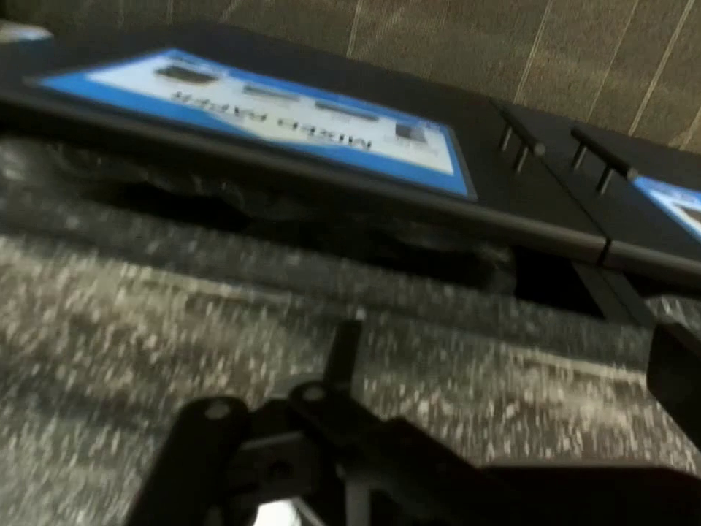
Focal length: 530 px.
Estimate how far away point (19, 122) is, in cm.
31.9
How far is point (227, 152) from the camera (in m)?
0.327
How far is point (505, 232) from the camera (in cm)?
35.5
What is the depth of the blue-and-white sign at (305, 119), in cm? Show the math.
Actual size ≈ 28.6 cm
Opposite edges: (98, 66), (460, 159)
Apparent size = √((460 − 98)² + (159 − 66)²) = 374 px
Depth = focal length × actual size / apparent size = 530 × 28.6 / 374 = 40.5 cm
